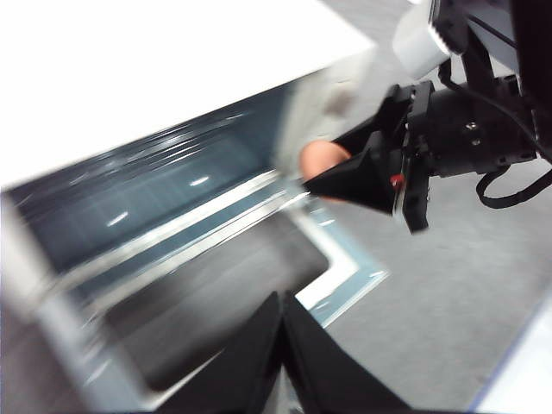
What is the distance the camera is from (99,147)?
24.0 centimetres

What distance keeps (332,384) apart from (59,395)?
0.353 metres

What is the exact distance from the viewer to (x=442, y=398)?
40.1 centimetres

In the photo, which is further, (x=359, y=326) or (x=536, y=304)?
(x=536, y=304)

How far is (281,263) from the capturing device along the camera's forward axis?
0.453 m

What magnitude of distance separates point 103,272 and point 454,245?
1.396 ft

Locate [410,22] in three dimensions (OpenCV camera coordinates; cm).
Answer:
(8.2, -11.8, 25.0)

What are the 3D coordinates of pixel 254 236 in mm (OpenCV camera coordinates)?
(-34, 35, 466)

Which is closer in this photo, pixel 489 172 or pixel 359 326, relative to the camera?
pixel 489 172

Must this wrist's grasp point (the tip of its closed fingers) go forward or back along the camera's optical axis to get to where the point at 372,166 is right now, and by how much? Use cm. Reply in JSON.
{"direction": "forward", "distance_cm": 16.2}

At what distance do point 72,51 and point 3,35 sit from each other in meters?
0.048

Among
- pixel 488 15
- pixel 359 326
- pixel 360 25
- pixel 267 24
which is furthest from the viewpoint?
pixel 360 25

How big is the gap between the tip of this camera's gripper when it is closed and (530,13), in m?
0.191

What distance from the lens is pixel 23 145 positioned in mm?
225

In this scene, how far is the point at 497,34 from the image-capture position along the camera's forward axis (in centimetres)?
23.0

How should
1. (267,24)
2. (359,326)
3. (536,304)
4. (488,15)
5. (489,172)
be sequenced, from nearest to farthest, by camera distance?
(488,15)
(489,172)
(267,24)
(359,326)
(536,304)

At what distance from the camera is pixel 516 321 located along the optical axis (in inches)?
18.62

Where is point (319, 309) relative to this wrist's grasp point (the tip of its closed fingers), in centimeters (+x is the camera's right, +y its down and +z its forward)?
(3.5, 7.0, 26.2)

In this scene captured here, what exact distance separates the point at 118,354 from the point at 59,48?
0.261 meters

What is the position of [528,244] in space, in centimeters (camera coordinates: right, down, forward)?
(34.4, 5.2, 55.1)

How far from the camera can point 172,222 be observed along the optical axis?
397mm

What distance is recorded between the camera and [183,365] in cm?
36.8

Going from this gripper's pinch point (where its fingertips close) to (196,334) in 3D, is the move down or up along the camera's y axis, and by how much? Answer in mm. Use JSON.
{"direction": "down", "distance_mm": 95}

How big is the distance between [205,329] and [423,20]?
0.324 metres

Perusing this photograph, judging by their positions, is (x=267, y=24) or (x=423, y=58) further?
(x=267, y=24)

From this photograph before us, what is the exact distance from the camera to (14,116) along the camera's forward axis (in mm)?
236

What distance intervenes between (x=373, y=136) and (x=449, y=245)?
0.283 metres
